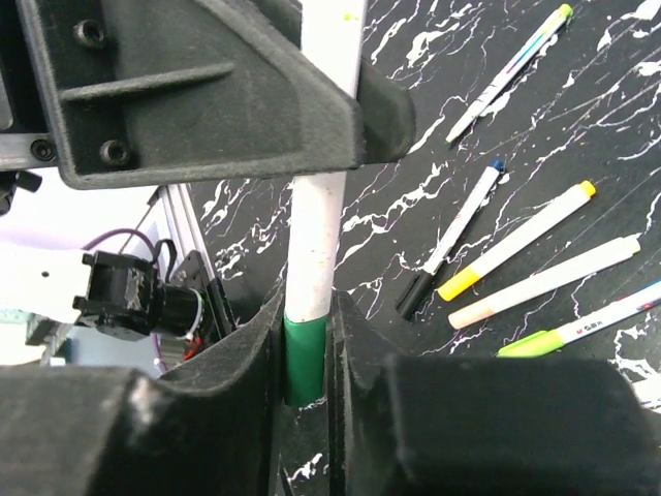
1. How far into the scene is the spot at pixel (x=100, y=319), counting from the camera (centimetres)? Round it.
Roughly 41 cm from the viewpoint.
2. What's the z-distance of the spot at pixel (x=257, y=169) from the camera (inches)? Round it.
Maybe 4 in.
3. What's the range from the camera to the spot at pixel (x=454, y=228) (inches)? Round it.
Roughly 12 in from the viewpoint.
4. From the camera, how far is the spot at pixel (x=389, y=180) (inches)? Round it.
About 15 in from the camera.
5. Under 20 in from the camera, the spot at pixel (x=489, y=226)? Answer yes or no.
Yes
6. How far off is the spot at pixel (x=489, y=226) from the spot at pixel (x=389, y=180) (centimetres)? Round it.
Around 11 cm.
